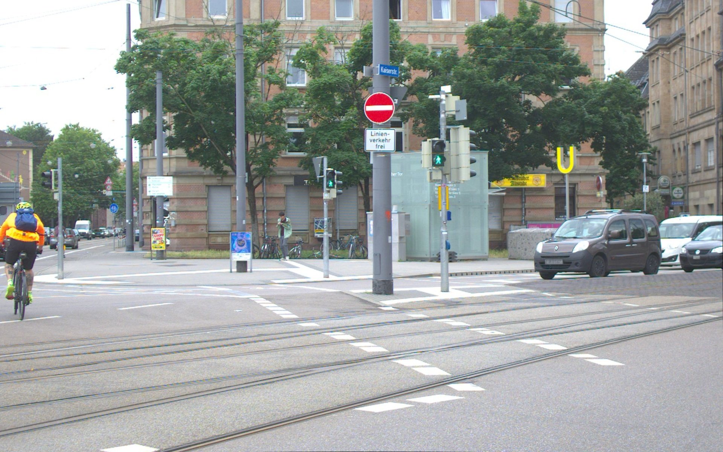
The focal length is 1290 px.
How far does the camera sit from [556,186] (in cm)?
6887

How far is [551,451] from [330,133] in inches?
2094

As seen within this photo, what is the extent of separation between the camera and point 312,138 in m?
70.5

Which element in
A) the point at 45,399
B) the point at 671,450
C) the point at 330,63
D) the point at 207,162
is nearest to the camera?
the point at 671,450

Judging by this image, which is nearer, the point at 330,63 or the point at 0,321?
the point at 0,321

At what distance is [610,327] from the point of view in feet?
58.1

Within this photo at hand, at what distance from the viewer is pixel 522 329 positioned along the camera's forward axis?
17155mm

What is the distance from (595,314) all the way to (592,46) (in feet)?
168

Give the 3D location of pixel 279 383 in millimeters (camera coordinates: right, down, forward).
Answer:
(-705, 1419, 11367)

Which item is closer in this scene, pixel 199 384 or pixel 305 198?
pixel 199 384

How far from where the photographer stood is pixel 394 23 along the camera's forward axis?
193ft

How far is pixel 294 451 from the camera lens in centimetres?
803

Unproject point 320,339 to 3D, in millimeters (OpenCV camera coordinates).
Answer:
(-479, 1436, 15842)

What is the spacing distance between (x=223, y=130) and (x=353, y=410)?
161 ft

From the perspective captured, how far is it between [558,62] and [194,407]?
167ft

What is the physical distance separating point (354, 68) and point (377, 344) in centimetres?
4355

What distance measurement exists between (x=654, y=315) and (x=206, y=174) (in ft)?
159

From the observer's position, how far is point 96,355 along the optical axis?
1406cm

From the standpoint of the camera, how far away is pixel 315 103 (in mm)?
63430

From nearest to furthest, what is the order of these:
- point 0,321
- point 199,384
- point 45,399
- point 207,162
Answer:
point 45,399 → point 199,384 → point 0,321 → point 207,162

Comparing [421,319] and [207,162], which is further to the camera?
[207,162]

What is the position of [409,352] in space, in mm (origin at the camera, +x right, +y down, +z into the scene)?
(562, 1434, 14239)

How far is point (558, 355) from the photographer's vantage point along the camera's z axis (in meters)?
13.8
